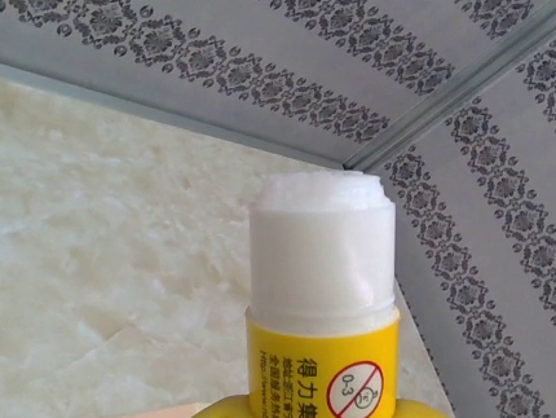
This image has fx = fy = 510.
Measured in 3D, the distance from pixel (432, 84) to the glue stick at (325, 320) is 80.9 cm.
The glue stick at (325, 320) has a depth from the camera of 7.2 cm.
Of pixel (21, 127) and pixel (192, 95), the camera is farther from pixel (192, 95).
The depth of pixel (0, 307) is 38.4 cm.
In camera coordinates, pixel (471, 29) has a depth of 72.4 cm.
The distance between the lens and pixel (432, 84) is 81.4 cm.
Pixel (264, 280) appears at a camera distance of 7.6 cm.
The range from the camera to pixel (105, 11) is 52.9 cm.
